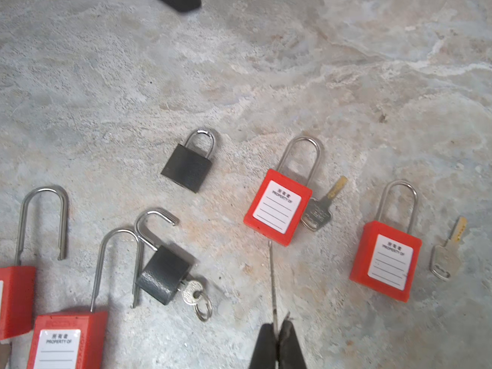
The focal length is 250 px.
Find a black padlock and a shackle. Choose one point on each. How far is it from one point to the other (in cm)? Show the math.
Black padlock: at (187, 167), depth ~ 20.9 cm
Shackle: at (56, 189), depth ~ 21.4 cm
Difference across the image ~ 11.2 cm
Depth difference = 21.4 - 20.9 = 0.5 cm
Distance = sqrt(difference across the image**2 + depth difference**2) = sqrt(11.2**2 + 0.5**2) = 11.2 cm
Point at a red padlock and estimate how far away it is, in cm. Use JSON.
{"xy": [387, 255], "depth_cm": 18.8}
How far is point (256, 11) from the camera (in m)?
0.257
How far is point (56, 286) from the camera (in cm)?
19.8
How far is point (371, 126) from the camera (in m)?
0.232
